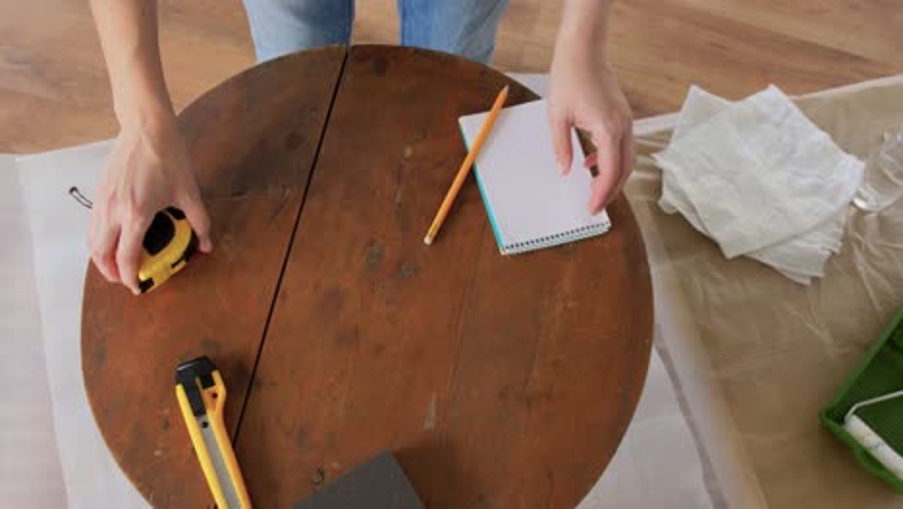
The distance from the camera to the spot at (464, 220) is 38.2 inches.
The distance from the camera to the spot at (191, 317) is 36.1 inches.
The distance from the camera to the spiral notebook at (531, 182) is 39.1 inches.
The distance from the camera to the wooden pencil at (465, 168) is 38.6 inches.
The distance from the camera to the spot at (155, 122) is 36.2 inches.
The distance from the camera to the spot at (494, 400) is 35.6 inches.
